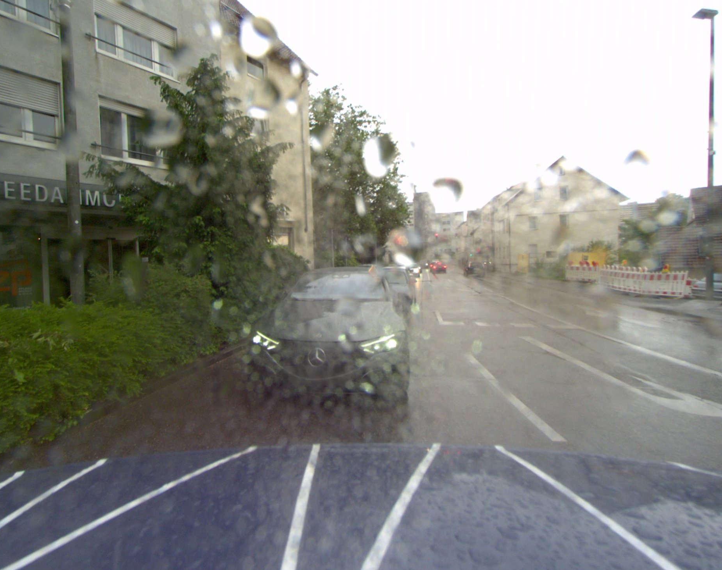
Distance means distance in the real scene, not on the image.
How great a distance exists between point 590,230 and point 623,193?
167 inches

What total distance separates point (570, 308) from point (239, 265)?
78.7 ft

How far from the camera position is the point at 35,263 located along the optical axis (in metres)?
8.92

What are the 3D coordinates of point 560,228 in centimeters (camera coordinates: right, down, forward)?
(1973, -584, 3863)

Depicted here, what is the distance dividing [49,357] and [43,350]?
0.73 ft

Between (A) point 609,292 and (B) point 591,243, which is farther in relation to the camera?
(B) point 591,243

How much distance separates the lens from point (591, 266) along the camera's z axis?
2370 centimetres

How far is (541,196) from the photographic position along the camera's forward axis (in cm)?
3898

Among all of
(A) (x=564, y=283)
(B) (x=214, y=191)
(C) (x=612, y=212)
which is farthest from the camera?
(C) (x=612, y=212)

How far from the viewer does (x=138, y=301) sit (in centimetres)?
489

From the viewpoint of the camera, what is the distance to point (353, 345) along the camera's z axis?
12.7 ft

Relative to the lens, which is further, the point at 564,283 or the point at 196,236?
the point at 564,283

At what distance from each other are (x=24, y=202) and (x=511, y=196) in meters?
42.9

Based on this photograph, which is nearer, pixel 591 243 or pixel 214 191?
pixel 214 191

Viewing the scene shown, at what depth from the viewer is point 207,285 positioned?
6157 mm

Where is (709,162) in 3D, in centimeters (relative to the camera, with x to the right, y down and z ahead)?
(1188, -431, 1379)

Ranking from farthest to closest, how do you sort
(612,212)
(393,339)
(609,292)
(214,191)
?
(612,212), (609,292), (214,191), (393,339)

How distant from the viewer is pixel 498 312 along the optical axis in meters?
12.6

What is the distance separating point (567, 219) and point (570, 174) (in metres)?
4.49

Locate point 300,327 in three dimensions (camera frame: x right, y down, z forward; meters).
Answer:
(-0.77, 0.51, 4.29)

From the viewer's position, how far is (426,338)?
8.27 meters

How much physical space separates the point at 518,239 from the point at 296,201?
29258 mm

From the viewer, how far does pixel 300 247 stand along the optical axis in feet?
57.7
